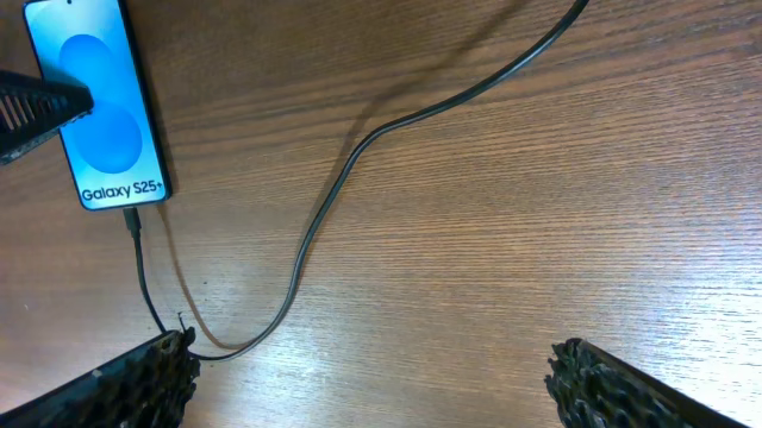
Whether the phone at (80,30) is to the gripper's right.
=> No
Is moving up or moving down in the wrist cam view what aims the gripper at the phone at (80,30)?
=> Up
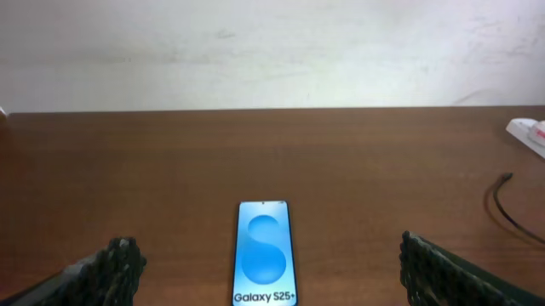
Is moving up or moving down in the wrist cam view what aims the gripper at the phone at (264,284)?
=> Down
